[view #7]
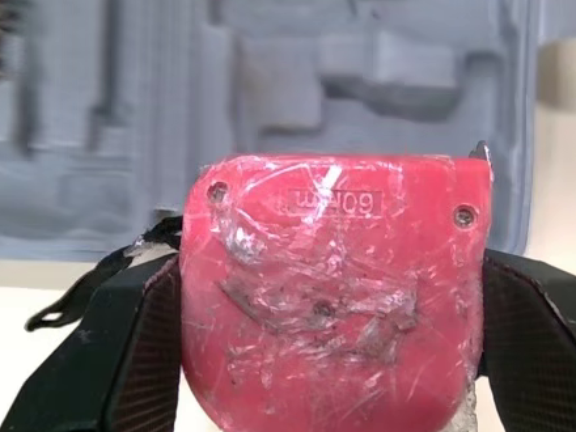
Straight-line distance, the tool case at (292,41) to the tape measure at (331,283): 5 inches.
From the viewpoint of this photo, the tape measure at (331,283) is 3 inches away.
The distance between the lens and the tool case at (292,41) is 7 inches.
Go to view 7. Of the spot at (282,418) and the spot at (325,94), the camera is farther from the spot at (325,94).
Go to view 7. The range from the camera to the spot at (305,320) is 3 inches.
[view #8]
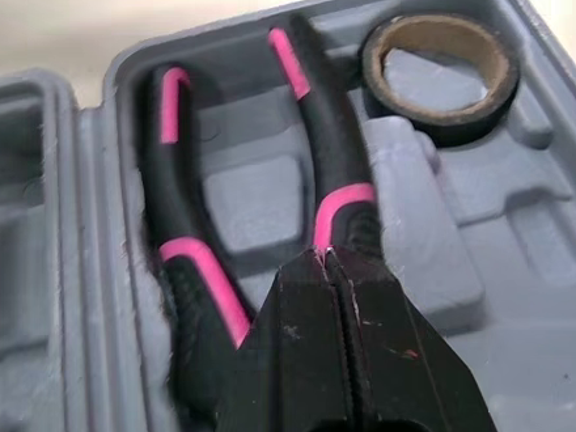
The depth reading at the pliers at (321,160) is 5 inches.
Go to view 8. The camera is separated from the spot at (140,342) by 4 inches.
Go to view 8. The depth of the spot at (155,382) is 4 inches.
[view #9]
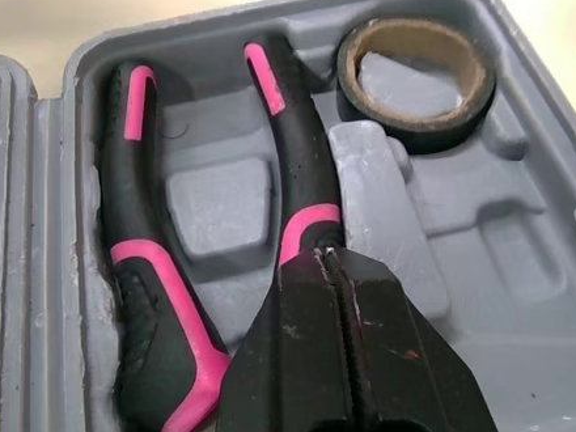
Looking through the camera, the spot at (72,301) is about 4 inches away.
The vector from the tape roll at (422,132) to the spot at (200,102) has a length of 2 inches.
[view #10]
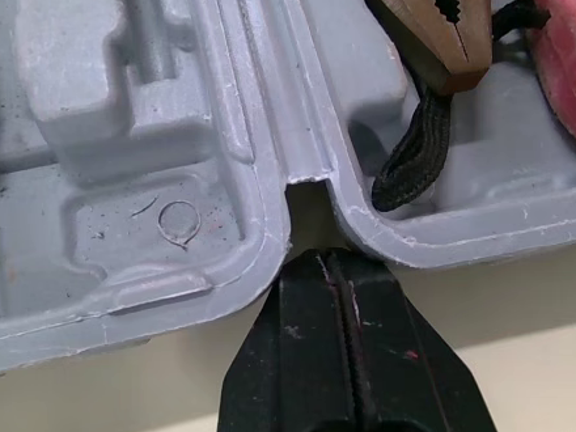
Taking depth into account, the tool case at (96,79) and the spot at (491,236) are 3 inches apart.
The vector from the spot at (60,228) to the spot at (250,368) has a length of 2 inches.
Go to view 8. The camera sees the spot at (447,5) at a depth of 6 inches.
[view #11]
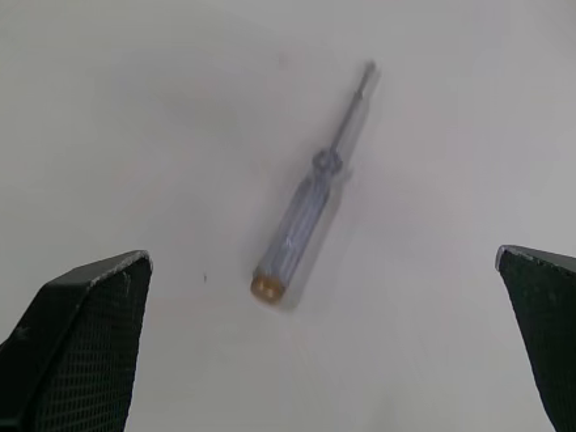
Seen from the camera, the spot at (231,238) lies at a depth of 8 inches.
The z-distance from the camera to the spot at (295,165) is 9 inches.
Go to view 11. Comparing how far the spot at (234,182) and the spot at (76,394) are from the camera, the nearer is the spot at (76,394).
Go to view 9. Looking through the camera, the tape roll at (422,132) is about 5 inches away.
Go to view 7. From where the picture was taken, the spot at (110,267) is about 4 inches away.
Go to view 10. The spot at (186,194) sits 4 inches from the camera.
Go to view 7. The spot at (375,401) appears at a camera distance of 3 inches.
